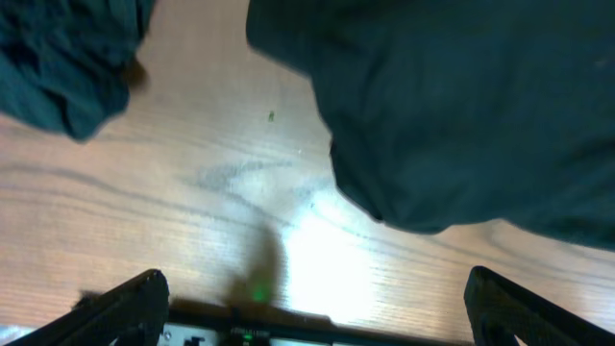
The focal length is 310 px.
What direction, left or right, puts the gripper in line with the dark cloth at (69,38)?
Left
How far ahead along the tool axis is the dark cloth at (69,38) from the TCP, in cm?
18.6 centimeters
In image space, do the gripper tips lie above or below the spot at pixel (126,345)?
Above
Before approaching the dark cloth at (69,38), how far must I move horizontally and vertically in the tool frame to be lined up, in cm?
Left by 18.4 centimeters and up by 6.1 centimeters
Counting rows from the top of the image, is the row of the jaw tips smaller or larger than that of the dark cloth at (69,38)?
Larger
